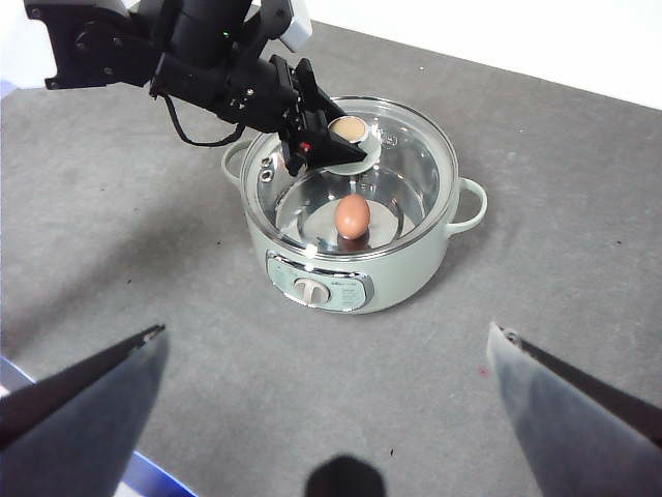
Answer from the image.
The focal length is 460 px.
Operator: With respect to the gripper, is the egg near (353,209) located on the left or on the right?
Robot: right
Operator: Given the gripper's current pointing direction, how far ahead of the fingertips is the egg near (353,209), in cm?
Robot: 40.9
